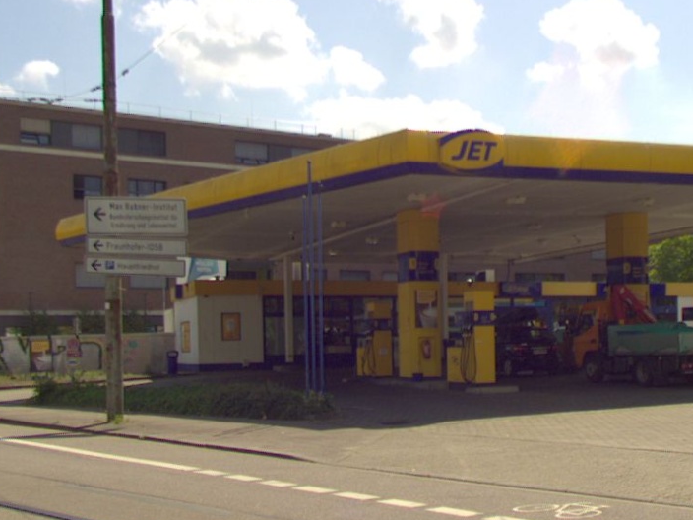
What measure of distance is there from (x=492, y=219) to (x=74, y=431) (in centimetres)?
1440

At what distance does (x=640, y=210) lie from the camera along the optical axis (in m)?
28.2

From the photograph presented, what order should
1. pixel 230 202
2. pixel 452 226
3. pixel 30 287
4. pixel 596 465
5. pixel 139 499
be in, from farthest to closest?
pixel 30 287
pixel 452 226
pixel 230 202
pixel 596 465
pixel 139 499

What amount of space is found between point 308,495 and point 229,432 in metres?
7.43

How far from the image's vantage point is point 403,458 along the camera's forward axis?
42.9 ft

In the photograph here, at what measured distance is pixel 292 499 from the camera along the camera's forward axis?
9.71 m

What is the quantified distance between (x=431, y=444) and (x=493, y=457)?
6.07 feet

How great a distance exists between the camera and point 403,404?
21.4 meters

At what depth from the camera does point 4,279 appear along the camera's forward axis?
6476 cm

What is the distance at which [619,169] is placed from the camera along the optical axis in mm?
21586

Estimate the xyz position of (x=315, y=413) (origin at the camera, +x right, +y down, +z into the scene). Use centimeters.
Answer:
(-57, 281, 1836)

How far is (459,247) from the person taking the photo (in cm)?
3778

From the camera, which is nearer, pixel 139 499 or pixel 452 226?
pixel 139 499

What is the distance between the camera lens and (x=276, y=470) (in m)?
12.4

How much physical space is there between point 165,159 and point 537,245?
3937 cm

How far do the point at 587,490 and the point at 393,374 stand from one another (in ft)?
62.4

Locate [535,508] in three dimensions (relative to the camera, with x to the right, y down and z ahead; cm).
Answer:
(173, 221, 879)

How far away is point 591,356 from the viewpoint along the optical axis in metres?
26.2

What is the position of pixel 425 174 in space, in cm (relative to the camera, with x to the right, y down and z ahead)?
(161, -166, 2003)

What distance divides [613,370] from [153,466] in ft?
49.3

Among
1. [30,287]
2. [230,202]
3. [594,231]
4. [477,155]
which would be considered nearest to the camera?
[477,155]

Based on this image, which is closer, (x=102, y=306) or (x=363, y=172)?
(x=363, y=172)

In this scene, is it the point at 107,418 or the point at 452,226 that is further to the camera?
the point at 452,226
